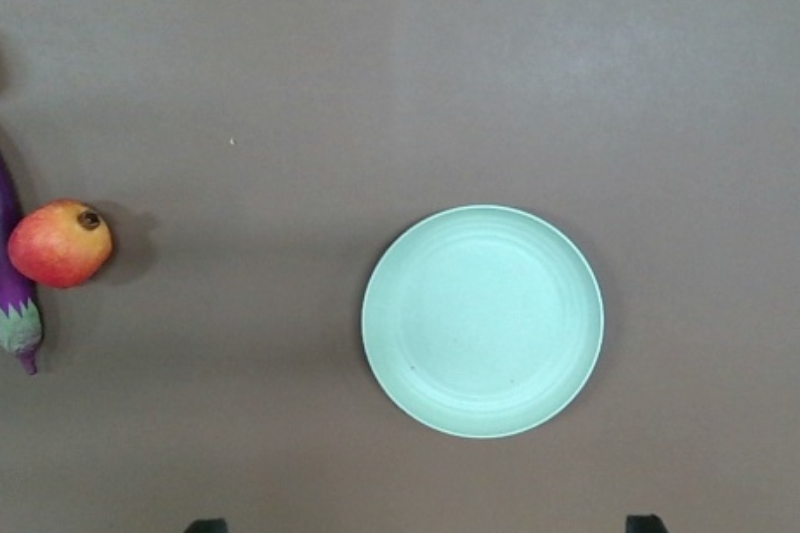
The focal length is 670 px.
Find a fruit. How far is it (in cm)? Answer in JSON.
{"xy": [61, 243], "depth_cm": 57.2}
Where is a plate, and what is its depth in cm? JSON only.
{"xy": [481, 316], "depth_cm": 63.9}
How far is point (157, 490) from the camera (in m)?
0.689
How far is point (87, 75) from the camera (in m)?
0.599
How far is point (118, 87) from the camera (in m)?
0.601
